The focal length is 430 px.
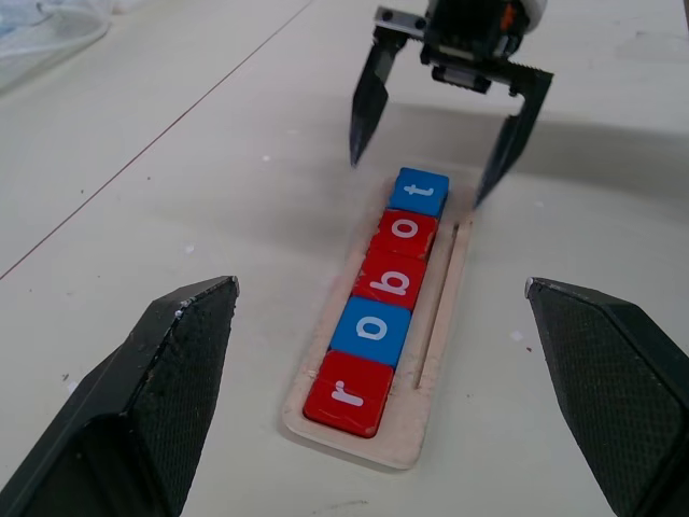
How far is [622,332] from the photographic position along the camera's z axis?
0.227 feet

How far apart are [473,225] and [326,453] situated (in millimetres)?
146

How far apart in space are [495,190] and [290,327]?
15.1 cm

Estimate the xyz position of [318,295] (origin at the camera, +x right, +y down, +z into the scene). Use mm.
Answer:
(-13, 17, 212)

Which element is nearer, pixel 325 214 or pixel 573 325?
pixel 573 325

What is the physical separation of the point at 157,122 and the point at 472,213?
0.25 metres

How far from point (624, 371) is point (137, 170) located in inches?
11.79

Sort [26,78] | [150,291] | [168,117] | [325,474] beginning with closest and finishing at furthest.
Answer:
[325,474], [150,291], [168,117], [26,78]

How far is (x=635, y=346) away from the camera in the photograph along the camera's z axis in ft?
0.22

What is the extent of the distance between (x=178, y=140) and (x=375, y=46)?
0.16 meters

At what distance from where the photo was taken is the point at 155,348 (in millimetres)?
66

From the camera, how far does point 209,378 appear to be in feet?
0.28

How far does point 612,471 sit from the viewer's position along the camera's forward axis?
7.1cm

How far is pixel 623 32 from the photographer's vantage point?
37.5 cm

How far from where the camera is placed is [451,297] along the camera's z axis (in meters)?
0.21

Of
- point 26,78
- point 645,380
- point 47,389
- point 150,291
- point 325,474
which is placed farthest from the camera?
point 26,78

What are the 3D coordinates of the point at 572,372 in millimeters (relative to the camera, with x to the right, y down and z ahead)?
(45, 22, 84)

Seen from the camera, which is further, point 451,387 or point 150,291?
point 150,291

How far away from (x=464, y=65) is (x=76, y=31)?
1.279ft

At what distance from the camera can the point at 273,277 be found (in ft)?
0.72

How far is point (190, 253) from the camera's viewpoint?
9.22 inches

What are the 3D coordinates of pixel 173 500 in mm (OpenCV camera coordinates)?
(-28, 39, 68)

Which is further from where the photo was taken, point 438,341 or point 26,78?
point 26,78
